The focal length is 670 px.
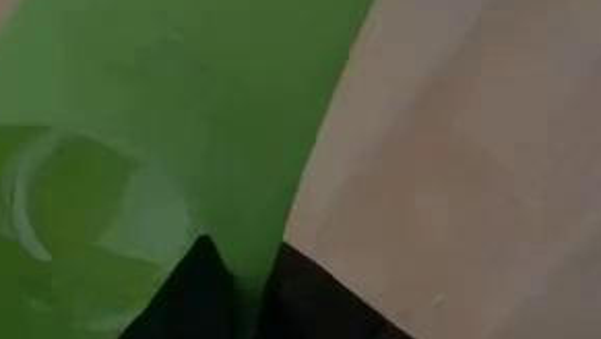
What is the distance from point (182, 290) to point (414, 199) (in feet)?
0.67

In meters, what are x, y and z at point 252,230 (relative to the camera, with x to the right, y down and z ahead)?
(-0.007, 0.009, 0.097)

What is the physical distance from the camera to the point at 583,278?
0.30 meters

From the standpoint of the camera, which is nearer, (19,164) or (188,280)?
(188,280)

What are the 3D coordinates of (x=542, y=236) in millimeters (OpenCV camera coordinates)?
(96, 27, 290)

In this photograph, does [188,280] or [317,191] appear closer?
[188,280]

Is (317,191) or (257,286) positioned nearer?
(257,286)

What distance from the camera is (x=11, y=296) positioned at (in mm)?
119

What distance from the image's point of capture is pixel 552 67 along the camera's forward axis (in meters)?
0.25

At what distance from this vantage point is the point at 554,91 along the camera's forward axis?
0.26 metres

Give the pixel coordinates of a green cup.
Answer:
(141, 193)

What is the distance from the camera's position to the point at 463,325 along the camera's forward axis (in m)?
0.31

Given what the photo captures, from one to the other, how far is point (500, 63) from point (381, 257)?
0.09 m

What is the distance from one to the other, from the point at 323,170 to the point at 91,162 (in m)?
0.16

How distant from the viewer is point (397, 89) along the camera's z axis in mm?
253

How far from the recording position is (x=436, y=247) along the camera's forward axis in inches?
11.43

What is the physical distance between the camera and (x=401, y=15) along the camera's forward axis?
0.786 ft
